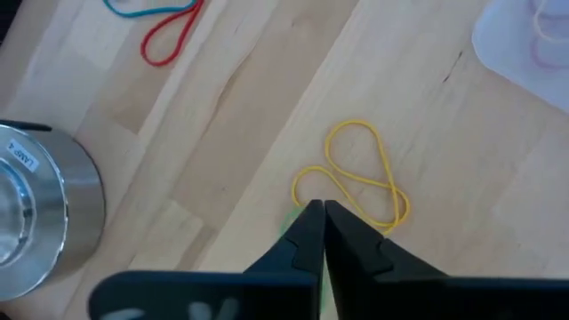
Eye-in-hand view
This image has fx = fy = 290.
How far away does the spot at (532, 203) sit from the point where this was shot in centimetres? Leave out the unit.
=> 17.4
Tell me the distance between the camera and the spot at (140, 173). Report lengths in centimetres. Leave out the unit.
=> 21.6
Could you estimate how far the spot at (84, 236) is from the camera in centimetres? Leave out the unit.
=> 20.8
the depth at the spot at (164, 30) in centimetres? Leave out the unit.
=> 21.3
Could you tell me how far apart the spot at (532, 203) and the spot at (313, 282) really are in centimetres? Leave out the unit.
=> 20.2
